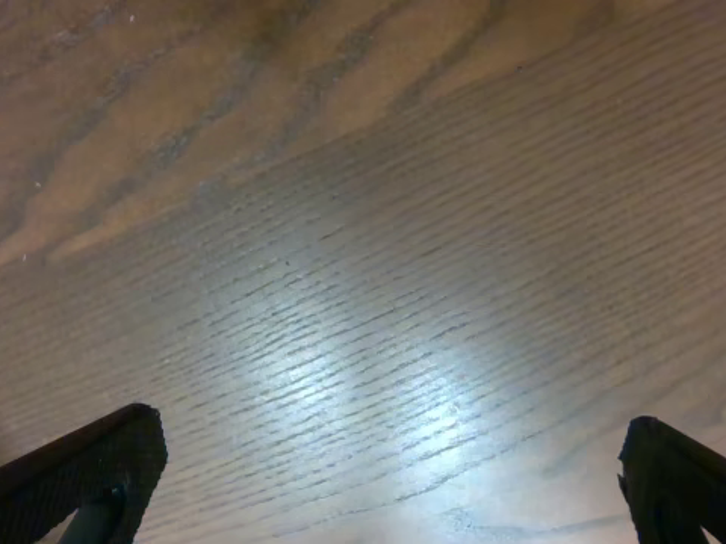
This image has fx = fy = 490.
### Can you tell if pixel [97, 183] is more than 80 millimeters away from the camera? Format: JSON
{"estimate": true}

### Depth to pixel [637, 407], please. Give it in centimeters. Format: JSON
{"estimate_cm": 21.1}

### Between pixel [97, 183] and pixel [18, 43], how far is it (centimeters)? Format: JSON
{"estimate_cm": 5.0}

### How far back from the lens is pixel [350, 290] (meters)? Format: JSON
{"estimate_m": 0.195}

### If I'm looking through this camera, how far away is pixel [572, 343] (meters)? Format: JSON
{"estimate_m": 0.201}

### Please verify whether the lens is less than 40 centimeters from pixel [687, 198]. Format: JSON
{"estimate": true}

